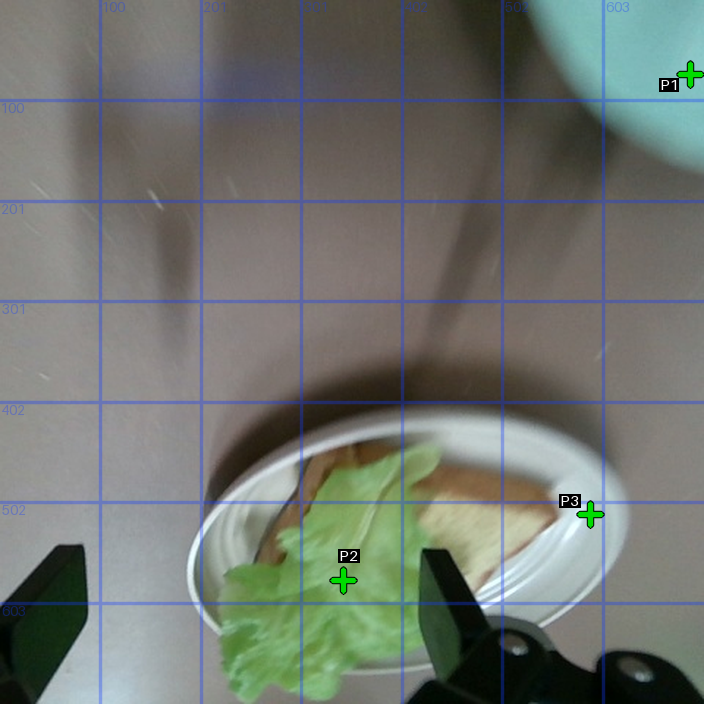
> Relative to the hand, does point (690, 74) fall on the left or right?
Right.
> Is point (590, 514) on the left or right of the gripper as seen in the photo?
Easy: right.
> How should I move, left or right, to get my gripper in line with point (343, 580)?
It's right for point (343, 580).
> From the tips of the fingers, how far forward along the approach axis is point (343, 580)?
About 8.2 centimeters, forward only.
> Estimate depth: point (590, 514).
The depth is 25.6 centimeters.
